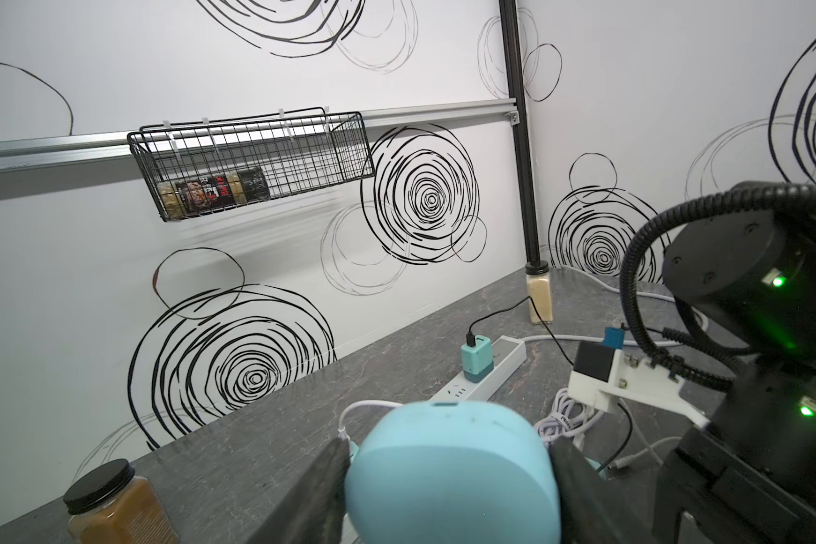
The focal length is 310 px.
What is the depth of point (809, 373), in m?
0.148
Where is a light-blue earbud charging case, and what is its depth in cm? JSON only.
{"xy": [451, 470], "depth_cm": 7.3}
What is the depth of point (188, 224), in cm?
51.4
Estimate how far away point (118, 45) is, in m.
0.435
